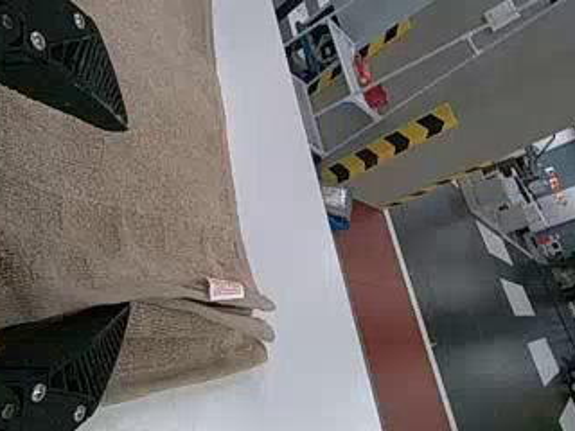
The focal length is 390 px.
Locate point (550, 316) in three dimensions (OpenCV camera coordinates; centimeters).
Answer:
(575.3, 222.3, 863.4)

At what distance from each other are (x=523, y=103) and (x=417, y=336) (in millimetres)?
1539

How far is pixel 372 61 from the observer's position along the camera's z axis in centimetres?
231.1

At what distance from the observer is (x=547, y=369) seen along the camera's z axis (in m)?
5.939

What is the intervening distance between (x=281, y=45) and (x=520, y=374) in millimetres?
5204

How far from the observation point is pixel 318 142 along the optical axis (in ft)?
7.731

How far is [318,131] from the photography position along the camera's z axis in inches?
94.85

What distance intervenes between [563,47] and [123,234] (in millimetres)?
2076

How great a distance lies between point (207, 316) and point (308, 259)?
15.8 centimetres

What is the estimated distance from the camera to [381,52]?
7.500ft

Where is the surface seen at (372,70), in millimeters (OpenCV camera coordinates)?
(499, -850, 2296)

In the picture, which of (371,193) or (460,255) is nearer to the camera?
(371,193)

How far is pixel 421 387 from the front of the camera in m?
2.352

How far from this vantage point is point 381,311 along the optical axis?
233.3 cm

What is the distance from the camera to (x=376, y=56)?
2.307 meters

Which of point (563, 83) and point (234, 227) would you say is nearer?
point (234, 227)

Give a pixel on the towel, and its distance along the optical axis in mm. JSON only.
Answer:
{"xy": [97, 207], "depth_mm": 214}

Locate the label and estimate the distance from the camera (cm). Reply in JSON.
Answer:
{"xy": [223, 290], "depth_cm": 25.0}

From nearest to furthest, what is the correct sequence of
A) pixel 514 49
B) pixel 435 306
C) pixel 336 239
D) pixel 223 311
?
pixel 223 311 < pixel 514 49 < pixel 336 239 < pixel 435 306
